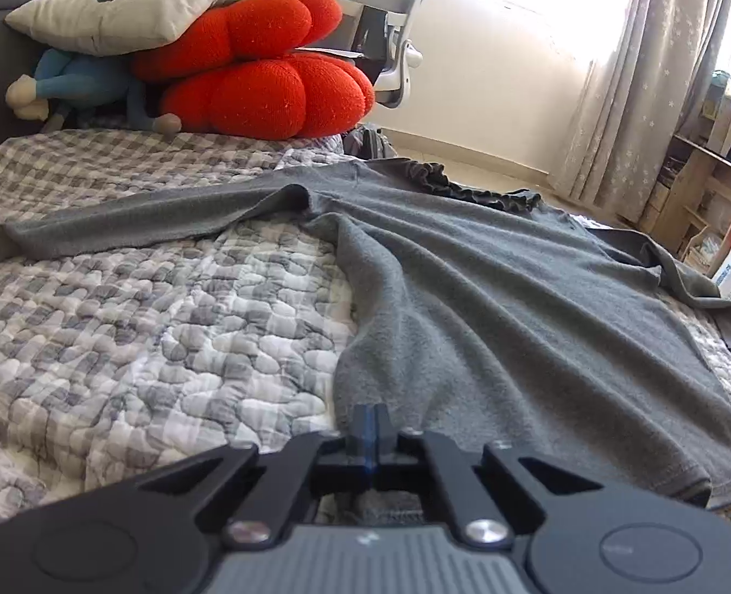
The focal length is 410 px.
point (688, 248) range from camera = 5.5ft
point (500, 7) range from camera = 5.8ft
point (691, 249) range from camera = 5.4ft
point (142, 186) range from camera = 1.2ft
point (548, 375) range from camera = 0.7ft
